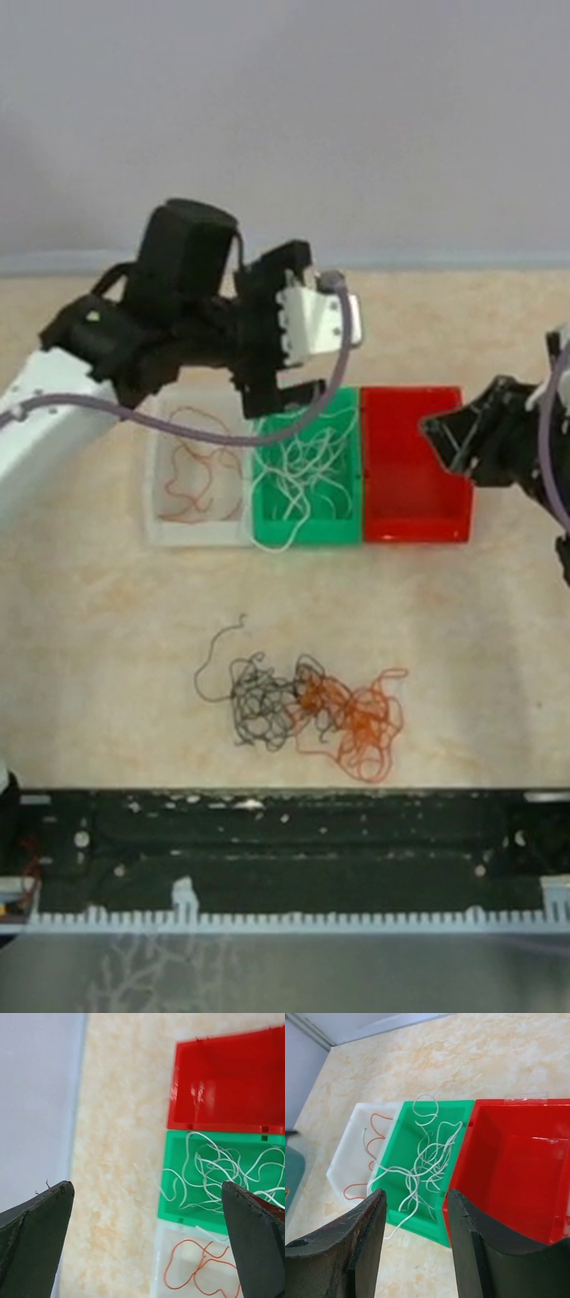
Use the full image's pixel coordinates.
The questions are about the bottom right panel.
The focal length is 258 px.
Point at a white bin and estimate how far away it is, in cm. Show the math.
Location: (351, 1146)
Edge pixels: (340, 1200), (378, 1102)
Size in pixels = √((378 - 340)² + (1200 - 1102)²) = 105 px
Physical size ≈ 18.4 cm
Depth = focal length · physical size / size in pixels = 258 · 18.4 / 105 = 45.2 cm
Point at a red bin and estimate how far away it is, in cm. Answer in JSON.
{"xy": [523, 1161], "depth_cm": 33.3}
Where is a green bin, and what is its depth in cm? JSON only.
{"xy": [401, 1141], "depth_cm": 38.3}
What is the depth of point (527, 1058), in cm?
39.3
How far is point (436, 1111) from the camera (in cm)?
35.6
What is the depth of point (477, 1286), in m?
0.074
